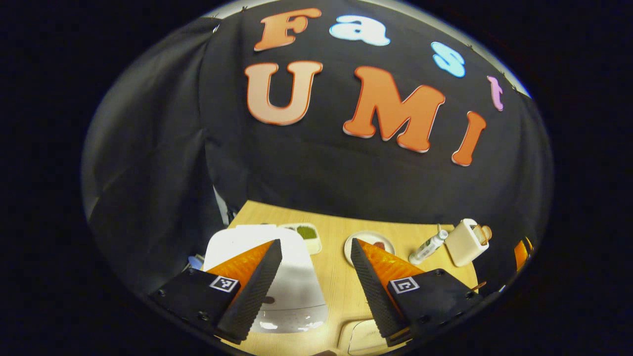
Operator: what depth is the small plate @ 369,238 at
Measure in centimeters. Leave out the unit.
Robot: 55.1
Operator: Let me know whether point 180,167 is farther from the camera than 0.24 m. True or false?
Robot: True.
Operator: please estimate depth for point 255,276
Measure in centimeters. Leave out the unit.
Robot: 8.2
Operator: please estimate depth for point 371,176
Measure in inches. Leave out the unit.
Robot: 24.2
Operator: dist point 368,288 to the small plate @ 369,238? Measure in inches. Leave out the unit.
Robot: 20.7
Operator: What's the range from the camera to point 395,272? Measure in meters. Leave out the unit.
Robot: 0.081
